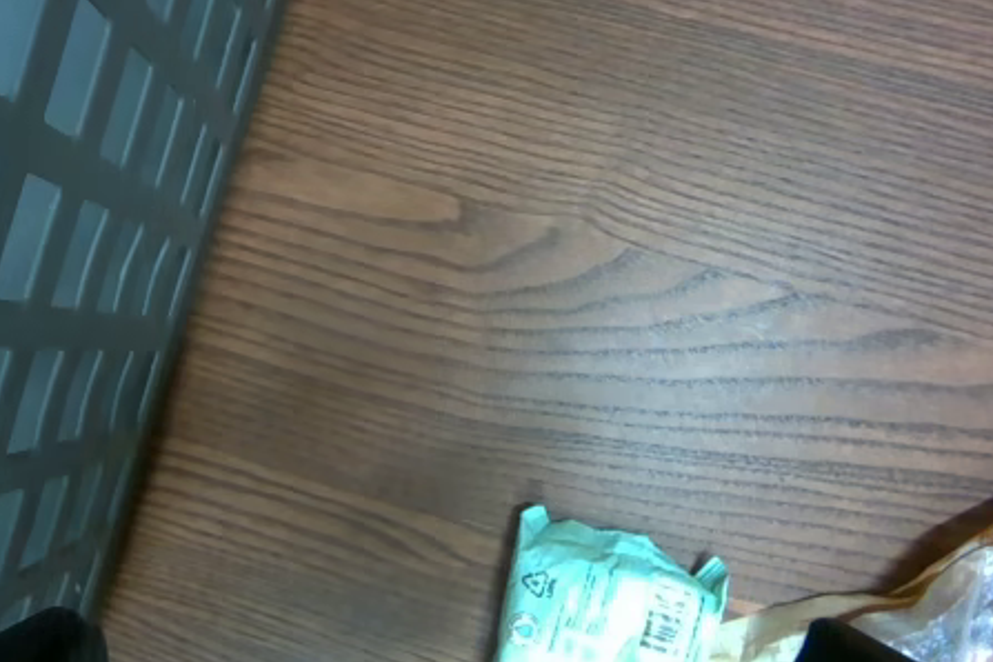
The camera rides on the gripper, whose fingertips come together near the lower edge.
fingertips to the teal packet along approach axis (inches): 5
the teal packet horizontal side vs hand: right
